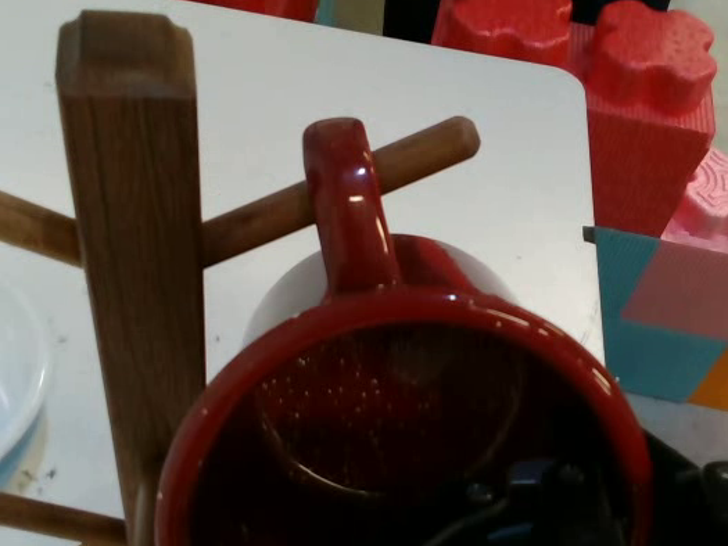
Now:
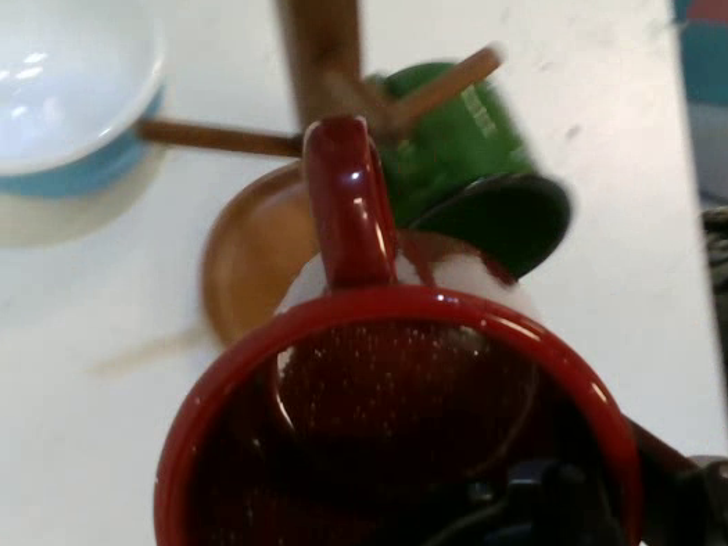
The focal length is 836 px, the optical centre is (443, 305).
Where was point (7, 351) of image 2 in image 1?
out of view
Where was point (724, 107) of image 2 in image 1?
[656, 400]
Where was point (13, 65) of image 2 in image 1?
out of view
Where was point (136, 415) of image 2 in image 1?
out of view
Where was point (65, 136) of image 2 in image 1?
out of view
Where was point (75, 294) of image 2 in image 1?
out of view
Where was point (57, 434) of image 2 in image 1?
out of view
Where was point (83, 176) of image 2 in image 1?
out of view
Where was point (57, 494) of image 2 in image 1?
out of view
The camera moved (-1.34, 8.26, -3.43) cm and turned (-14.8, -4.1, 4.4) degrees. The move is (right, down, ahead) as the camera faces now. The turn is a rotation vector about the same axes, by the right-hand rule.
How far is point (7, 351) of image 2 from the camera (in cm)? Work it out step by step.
Same point in image 1: out of view, so can't triangulate
Estimated depth ≈ 42.7 cm
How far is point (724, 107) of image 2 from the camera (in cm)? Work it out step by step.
Same point in image 1: (656, 400)
Lens distortion: small
Without the rotation = (656, 400) rotated by (14.8, 4.1, -4.4) degrees = (721, 163)
Shift in y = 163 - 107 = 56 px
Pixels from centre = 163 - 305 = -142 px
Depth = (focal length × move down - pixels from centre × move ahead) / shift = (836 × 8.26 - (-142) × (-3.43)) / 56 = (6905.36 - 487.06) / 56 = 6418.3 / 56 = 114.6 cm
